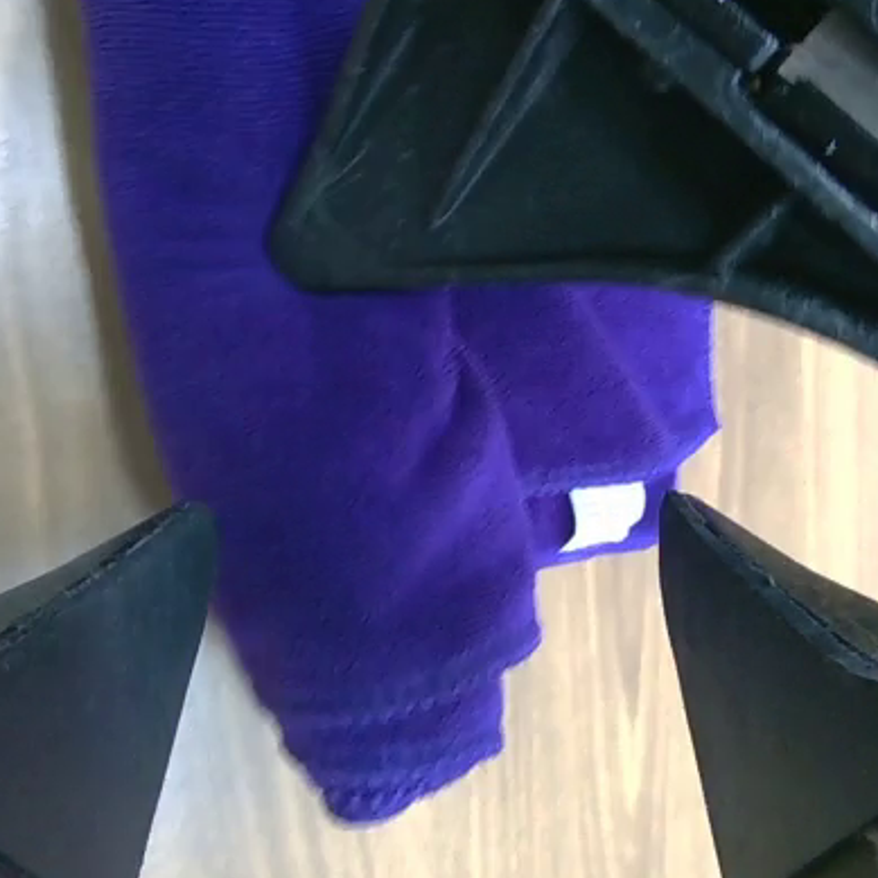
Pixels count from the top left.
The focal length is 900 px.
Q1. tool tip to the small white tag @ (608, 511), distance please
In centimetres, please.
A1. 10.5

Q2. How far in front of the tool tip does the purple towel @ (387, 450) sit along the gripper's pointing direction, ignoring sideways offset, in centimetres?
A2. 1.7

Q3. What's the lateral misalignment of the purple towel @ (387, 450) relative to the jaws, in centimetres? Positive means right.
A3. -0.9

